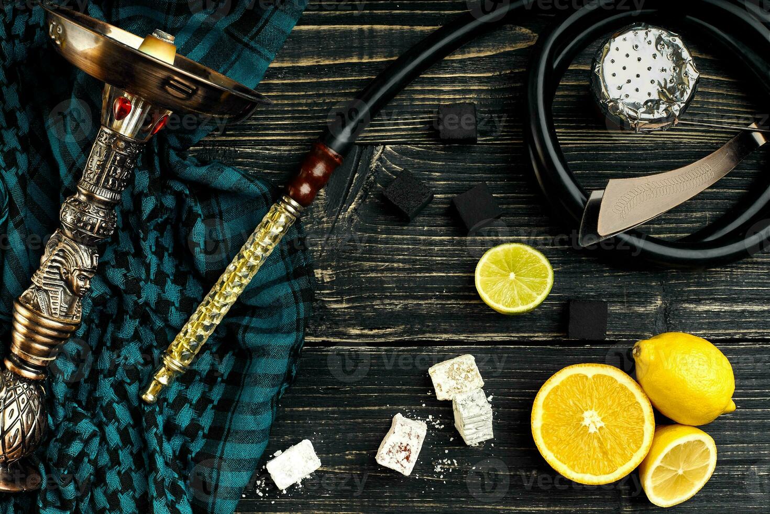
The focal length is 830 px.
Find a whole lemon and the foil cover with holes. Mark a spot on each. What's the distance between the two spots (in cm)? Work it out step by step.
Whole lemon: pixel (685, 377), depth ≈ 51.0 cm
Foil cover with holes: pixel (644, 78), depth ≈ 53.3 cm
Offset in the image plane ≈ 18.9 cm
Depth offset = 53.3 − 51.0 = 2.3 cm
Distance = √(offset in the image plane² + depth offset²) = √(18.9² + 2.3²) = 19.0 cm
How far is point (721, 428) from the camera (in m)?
0.558
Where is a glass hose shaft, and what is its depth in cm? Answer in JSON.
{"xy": [223, 295], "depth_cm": 51.9}
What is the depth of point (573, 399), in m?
0.532
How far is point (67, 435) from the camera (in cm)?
52.7
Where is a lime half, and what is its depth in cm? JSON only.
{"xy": [514, 278], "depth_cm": 54.2}
